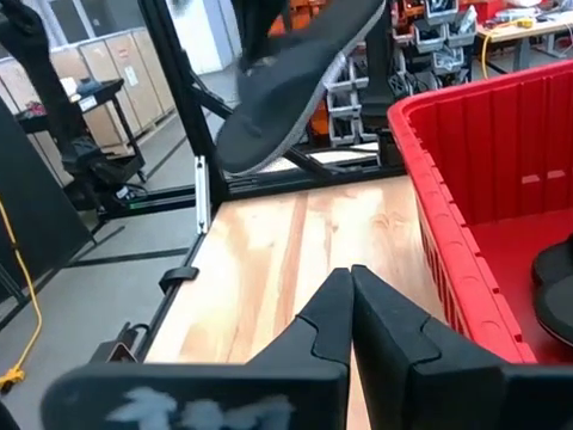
At what distance from the camera does point [36, 234] appear? Tell me briefly.
Answer:
Looks like 2.42 m.
Estimate the camera's range to point [23, 145]. Tell me briefly.
Answer:
It's roughly 2.35 m from the lens.
For this image, determine the depth of point [251, 216]. Tell me briefly.
Answer:
The camera is 0.74 m from point [251, 216].
Please tell me whether point [73, 240] or point [362, 295] is farther from the camera. Tell me briefly.
Answer:
Looks like point [73, 240].
please estimate depth for point [81, 68]
Tell me briefly.
Answer:
The depth is 3.62 m.
Tell me the distance between the camera and point [29, 152]. Tell me briefly.
Answer:
Close to 2.39 m.
